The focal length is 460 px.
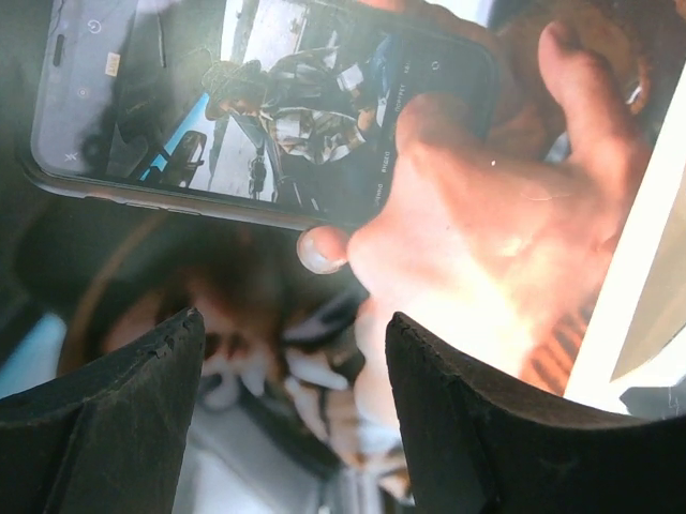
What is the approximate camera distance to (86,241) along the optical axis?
0.12m

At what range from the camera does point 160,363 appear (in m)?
0.10

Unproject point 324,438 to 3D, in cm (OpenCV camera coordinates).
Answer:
(-0.8, 7.1, 18.1)

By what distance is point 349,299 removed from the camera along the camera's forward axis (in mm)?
173

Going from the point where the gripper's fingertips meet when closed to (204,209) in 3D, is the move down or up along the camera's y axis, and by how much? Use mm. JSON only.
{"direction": "up", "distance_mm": 34}

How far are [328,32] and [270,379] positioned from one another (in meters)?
0.12

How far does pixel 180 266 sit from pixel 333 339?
0.211 ft

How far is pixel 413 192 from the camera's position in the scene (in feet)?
0.55

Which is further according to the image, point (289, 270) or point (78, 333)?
point (289, 270)

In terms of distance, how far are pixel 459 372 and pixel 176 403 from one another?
0.07 m

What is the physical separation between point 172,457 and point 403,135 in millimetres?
124

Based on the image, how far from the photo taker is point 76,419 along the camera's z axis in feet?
0.20

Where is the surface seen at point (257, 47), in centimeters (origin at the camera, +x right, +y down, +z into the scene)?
(-2.5, -6.2, 13.6)

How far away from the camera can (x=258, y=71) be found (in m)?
0.14

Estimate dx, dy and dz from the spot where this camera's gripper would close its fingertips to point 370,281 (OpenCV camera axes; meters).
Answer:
(0.026, -0.010, 0.023)

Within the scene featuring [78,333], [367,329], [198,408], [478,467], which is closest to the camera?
[478,467]

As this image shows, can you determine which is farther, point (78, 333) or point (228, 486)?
point (228, 486)

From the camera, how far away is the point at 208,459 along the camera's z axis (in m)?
0.15

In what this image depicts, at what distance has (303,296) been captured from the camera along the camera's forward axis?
0.16 metres

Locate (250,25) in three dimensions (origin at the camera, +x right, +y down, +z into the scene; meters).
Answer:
(-0.027, -0.068, 0.133)

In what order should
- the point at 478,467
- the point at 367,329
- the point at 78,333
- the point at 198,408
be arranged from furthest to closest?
1. the point at 367,329
2. the point at 198,408
3. the point at 78,333
4. the point at 478,467

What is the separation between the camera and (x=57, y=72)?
0.368 ft

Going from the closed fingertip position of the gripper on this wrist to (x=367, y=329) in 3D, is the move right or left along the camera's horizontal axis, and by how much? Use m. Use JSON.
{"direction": "right", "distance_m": 0.025}

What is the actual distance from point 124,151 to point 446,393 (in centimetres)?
10.3

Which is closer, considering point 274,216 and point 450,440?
point 450,440

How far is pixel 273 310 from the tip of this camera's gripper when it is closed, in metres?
0.01

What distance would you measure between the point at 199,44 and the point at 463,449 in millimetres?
121
